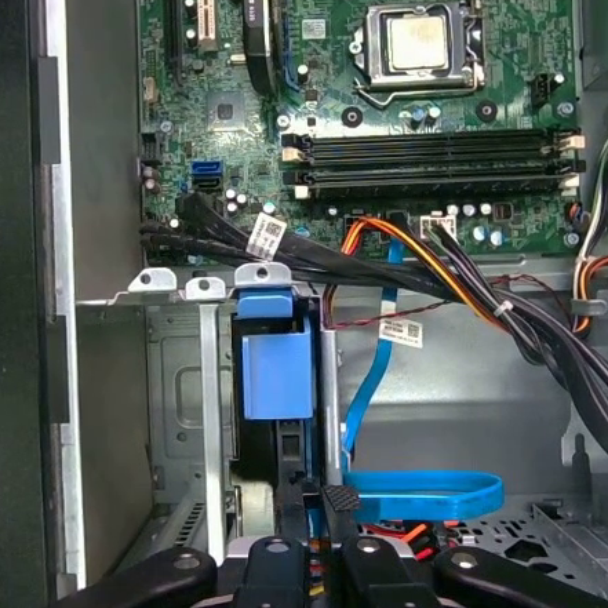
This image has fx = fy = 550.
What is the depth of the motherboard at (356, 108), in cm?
31.1
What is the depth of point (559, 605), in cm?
9.2
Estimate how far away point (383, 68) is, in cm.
30.4
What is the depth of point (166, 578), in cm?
9.8
